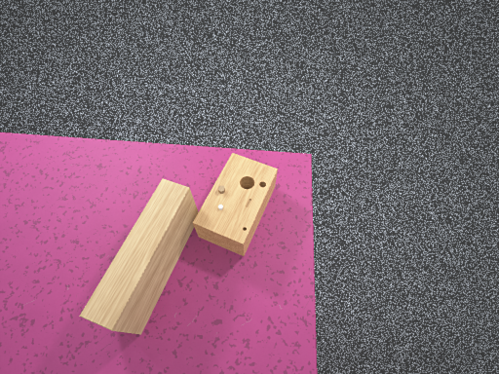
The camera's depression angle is 61 degrees.
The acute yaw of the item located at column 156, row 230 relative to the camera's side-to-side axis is 70 degrees.
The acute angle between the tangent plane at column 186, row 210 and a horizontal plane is 90 degrees.
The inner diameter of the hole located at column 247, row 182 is 1.1 inches.
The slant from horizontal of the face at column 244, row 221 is 0 degrees.
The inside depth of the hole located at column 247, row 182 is 1.8 inches.
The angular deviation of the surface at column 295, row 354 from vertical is 90 degrees.
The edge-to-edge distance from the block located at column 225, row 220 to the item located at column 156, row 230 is 0.7 inches.
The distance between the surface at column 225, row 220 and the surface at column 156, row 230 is 4.7 inches.
